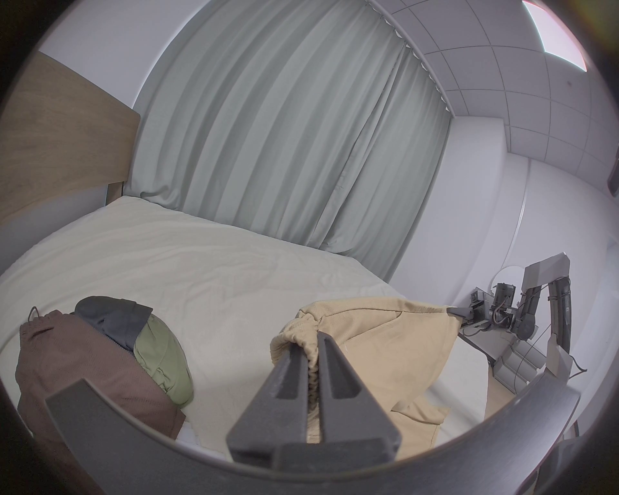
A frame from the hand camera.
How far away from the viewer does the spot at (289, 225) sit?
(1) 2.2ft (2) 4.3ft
2
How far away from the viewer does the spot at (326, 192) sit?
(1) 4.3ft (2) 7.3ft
1
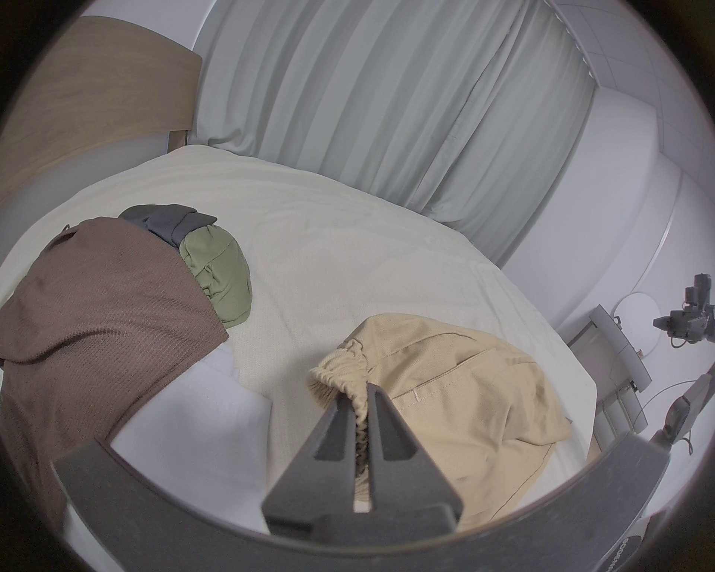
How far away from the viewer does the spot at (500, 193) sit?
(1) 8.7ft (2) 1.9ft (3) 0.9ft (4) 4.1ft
4
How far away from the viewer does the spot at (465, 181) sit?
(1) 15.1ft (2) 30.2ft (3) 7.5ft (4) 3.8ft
4
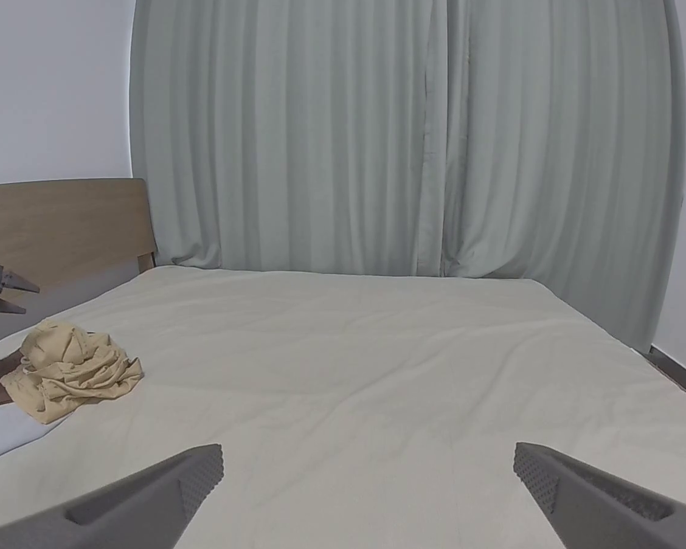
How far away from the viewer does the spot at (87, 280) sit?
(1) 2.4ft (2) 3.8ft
2
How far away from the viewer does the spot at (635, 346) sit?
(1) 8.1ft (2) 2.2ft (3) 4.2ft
3
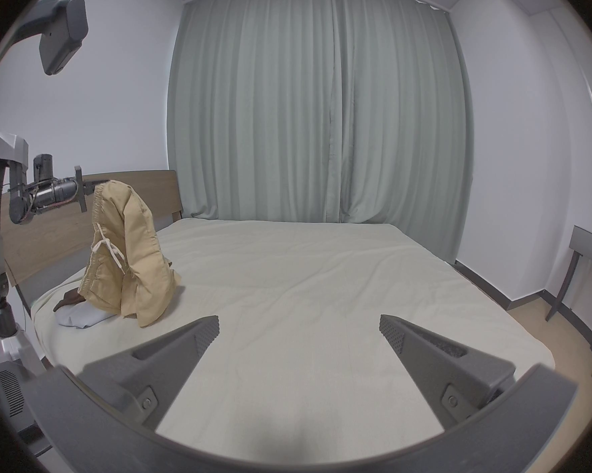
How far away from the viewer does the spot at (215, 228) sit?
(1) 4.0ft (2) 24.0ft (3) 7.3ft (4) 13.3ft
1
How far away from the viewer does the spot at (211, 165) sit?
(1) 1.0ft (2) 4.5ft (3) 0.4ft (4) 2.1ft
2
